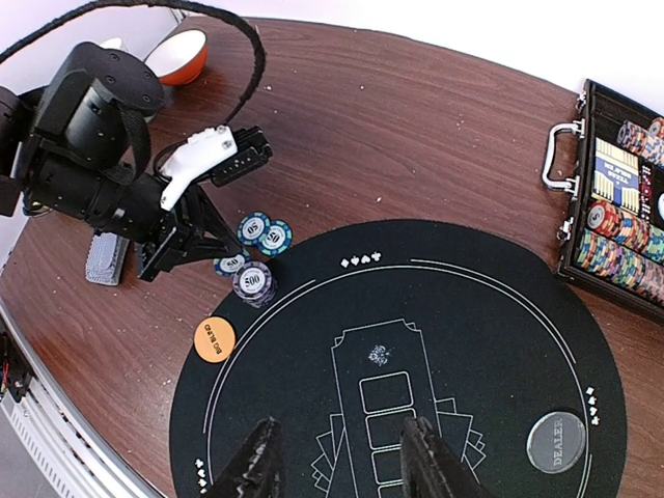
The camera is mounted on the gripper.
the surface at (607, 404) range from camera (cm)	25.8
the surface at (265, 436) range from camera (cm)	8.3
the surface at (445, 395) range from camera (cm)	29.5
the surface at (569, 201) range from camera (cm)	34.4
